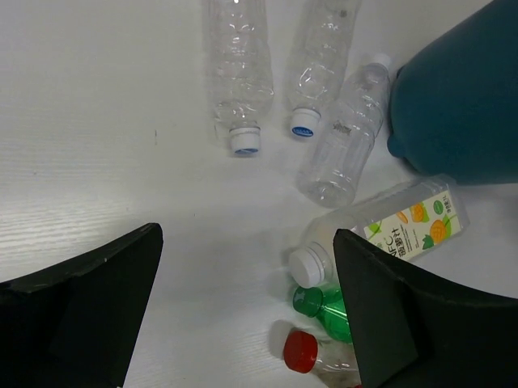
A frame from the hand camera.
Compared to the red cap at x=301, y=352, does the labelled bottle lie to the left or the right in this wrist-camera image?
Right
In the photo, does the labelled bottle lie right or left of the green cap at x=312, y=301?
Right
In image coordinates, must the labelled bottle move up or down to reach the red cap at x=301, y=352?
Down
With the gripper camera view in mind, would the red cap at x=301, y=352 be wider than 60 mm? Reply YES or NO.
NO
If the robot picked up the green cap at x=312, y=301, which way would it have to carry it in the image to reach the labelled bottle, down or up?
Up
